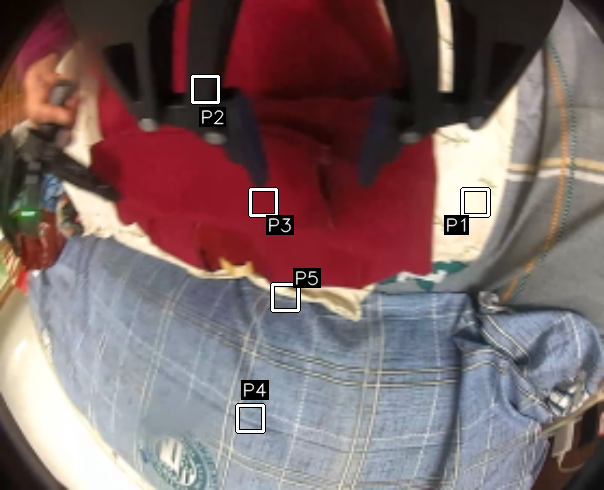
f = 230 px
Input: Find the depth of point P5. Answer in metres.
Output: 0.297 m.
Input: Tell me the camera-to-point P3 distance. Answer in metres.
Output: 0.183 m.
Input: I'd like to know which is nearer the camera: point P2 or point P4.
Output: Point P2.
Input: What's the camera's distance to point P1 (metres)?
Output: 0.166 m.
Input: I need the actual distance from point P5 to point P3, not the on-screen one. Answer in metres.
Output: 0.154 m.
